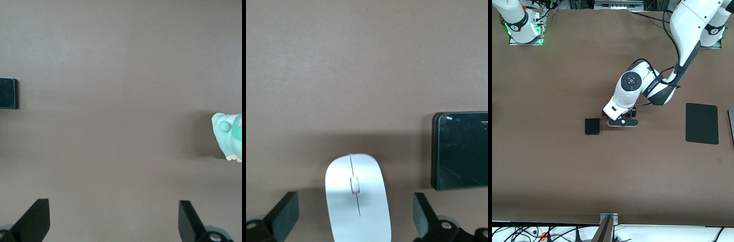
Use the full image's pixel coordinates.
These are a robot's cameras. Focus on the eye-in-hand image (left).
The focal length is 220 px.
Between pixel (163, 161) and the phone at (3, 93), how far is it? Tell me briefly.
Answer:
It comes to 48.7 cm.
Tell me which of pixel (239, 158) and the phone at (3, 93) is more distant from the lens. Tell me briefly.
Answer:
The phone at (3, 93) lies farther out.
Please tell me whether pixel (110, 238) or pixel (155, 45) is farther from the camera. Tell me briefly.
Answer:
Pixel (110, 238), it's more distant.
